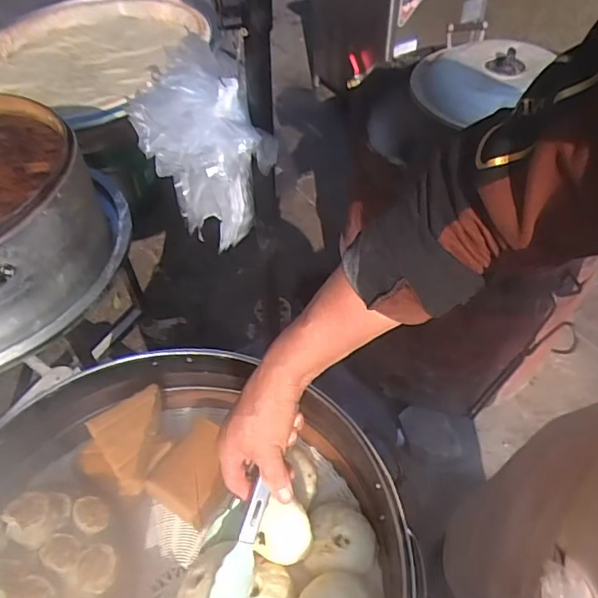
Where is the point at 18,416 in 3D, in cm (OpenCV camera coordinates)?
(-33.6, 14.1, 62.7)

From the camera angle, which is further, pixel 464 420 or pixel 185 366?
pixel 464 420

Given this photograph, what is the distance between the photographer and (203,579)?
50.9 centimetres

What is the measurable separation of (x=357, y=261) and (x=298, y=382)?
12.3 centimetres

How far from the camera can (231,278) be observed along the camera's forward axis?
67.61 inches

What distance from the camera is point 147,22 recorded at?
5.196ft

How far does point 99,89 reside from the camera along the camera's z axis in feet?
4.62

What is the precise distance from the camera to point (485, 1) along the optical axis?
1929 mm

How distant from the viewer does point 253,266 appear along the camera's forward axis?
5.666 ft

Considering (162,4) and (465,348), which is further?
(162,4)

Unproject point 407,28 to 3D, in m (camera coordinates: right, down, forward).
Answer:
(0.394, -0.980, 1.897)

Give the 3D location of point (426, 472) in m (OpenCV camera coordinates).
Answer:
(0.302, 0.412, 1.242)

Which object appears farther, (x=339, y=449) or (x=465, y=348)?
(x=465, y=348)

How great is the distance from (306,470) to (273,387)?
0.850 ft

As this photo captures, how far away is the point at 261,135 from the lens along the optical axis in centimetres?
64.7

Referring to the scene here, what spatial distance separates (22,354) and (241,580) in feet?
1.65

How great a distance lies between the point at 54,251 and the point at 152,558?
457mm

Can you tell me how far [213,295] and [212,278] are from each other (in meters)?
0.06

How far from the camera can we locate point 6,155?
811mm

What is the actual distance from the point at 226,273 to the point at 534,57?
1079mm

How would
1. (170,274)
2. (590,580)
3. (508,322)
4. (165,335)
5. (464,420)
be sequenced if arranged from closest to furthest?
(590,580)
(508,322)
(464,420)
(165,335)
(170,274)

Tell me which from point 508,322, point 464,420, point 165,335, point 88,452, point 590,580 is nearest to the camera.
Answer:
point 590,580

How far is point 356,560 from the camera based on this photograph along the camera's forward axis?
0.59 m
